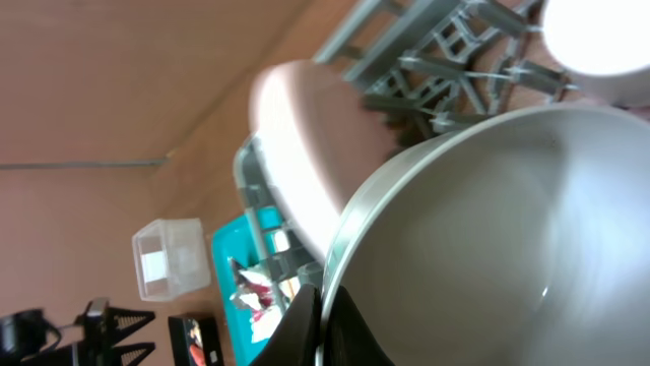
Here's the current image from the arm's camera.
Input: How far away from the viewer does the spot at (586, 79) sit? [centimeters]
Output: Around 15.4cm
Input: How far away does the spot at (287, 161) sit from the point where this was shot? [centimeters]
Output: Around 16.8cm
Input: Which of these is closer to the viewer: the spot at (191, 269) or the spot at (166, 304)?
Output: The spot at (191, 269)
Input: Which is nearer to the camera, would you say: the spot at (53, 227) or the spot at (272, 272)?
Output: The spot at (272, 272)
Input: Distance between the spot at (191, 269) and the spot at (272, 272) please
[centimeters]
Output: Around 43.3cm
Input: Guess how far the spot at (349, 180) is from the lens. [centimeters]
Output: Around 18.5cm
